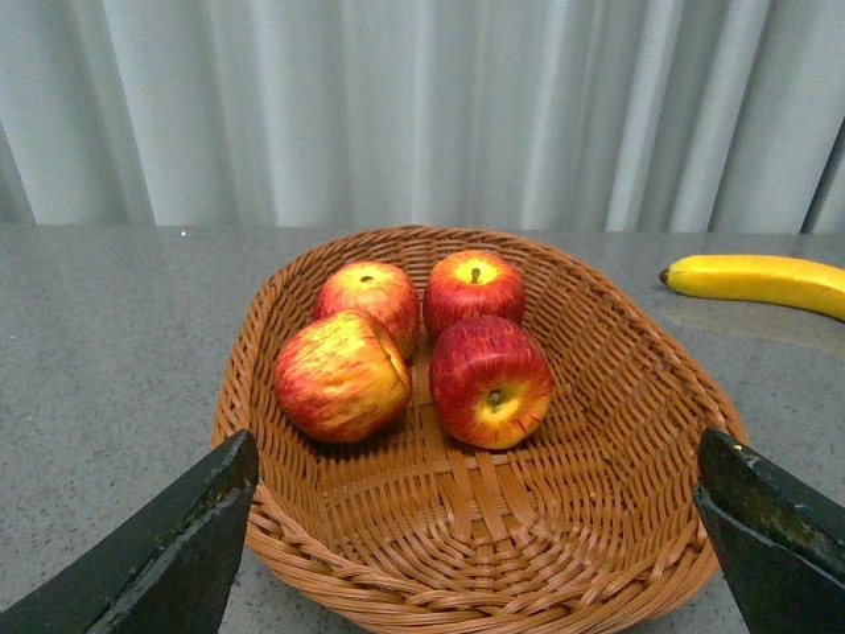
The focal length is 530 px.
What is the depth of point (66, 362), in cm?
37.7
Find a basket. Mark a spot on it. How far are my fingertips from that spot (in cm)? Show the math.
Where the fingertips would meet: at (468, 436), depth ≈ 10.2 cm
Basket: at (527, 530), depth ≈ 24.7 cm
Ahead = object depth - fingertip depth = 24.7 - 10.2 = 14.5 cm
Right of the fingertips ≈ 4.1 cm
Down from the fingertips ≈ 7.5 cm
Total distance = sqrt(ahead^2 + right^2 + down^2) = sqrt(14.5^2 + 4.1^2 + 7.5^2) = 16.8 cm
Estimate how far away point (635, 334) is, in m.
0.31
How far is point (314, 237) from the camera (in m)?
0.60
